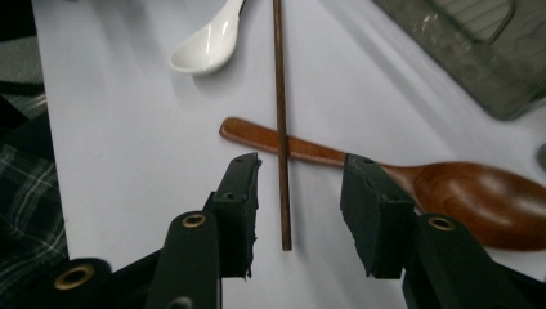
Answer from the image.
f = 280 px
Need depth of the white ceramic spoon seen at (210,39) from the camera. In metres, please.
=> about 0.210 m
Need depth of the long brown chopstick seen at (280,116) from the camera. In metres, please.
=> about 0.178 m
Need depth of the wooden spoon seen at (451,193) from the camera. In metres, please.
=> about 0.135 m
